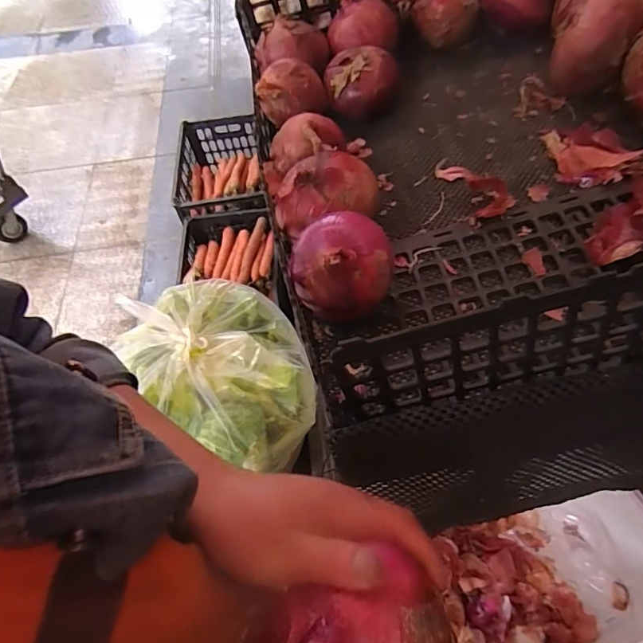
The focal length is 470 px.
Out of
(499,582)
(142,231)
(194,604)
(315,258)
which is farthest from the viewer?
(142,231)

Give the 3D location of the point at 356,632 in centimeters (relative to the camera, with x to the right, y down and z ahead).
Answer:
(1.7, 14.0, 20.9)

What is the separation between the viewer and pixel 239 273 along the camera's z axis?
1476mm

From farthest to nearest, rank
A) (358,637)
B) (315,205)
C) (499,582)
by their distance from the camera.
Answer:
(499,582) > (315,205) > (358,637)

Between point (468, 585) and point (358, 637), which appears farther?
point (468, 585)

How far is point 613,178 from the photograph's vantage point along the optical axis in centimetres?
44.5

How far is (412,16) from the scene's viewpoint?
64.7 cm

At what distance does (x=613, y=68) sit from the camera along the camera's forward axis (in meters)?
0.52

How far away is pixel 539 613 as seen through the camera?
0.89 m

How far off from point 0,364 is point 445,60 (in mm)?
674

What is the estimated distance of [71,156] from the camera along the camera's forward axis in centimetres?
254.7

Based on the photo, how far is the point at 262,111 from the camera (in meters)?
0.59

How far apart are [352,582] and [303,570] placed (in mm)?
25

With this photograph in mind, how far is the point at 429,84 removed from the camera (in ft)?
2.03

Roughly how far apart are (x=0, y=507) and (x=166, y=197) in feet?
7.50

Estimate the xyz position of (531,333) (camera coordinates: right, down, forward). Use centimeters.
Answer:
(13.8, 0.8, 29.4)

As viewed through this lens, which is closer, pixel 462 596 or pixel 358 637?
pixel 358 637

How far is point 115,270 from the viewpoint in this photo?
6.761 feet

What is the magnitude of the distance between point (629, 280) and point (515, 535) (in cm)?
89.4

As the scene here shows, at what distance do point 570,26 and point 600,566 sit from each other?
3.128 feet

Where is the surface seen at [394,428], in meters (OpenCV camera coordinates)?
(0.049, 0.070, 0.303)

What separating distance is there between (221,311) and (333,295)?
686 millimetres

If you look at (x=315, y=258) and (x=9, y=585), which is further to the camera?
(x=315, y=258)
